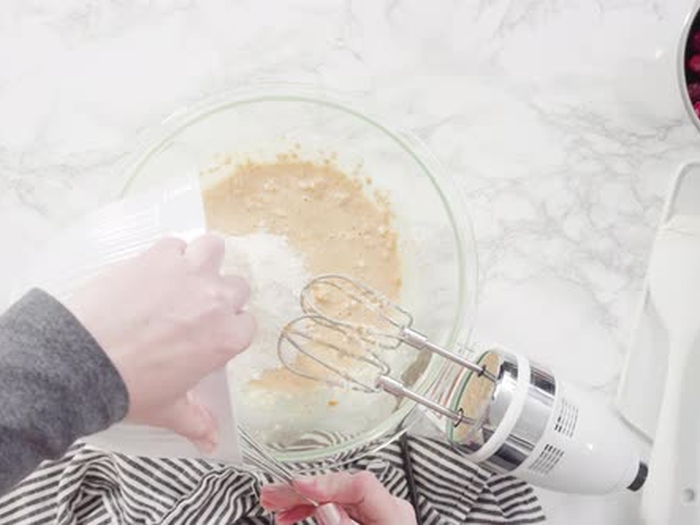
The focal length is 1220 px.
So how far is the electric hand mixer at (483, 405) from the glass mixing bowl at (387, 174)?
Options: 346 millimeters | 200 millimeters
200 millimeters
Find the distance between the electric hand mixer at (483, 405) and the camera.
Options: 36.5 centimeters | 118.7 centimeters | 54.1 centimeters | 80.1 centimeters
80.1 centimeters
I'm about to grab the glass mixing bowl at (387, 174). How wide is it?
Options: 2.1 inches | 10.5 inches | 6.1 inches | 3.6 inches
10.5 inches
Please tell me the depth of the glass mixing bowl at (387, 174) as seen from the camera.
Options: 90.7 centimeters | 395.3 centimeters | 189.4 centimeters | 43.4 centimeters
90.7 centimeters
